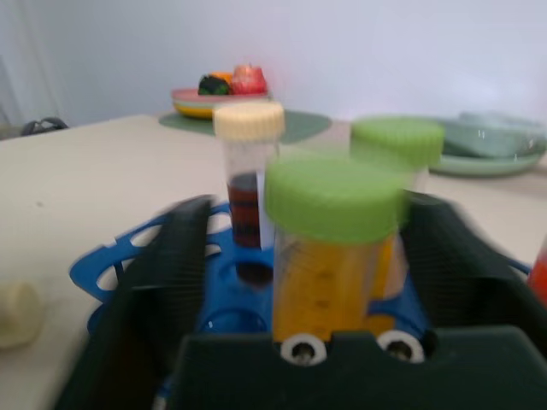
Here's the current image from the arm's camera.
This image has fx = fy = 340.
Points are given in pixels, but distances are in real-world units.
From the spot at (248, 220) to the spot at (360, 241) it is 106mm.
Given the spot at (502, 114) and the spot at (142, 257), the farther one from the lens is the spot at (502, 114).
From where the picture was taken, the spot at (139, 329) is about 67mm away.
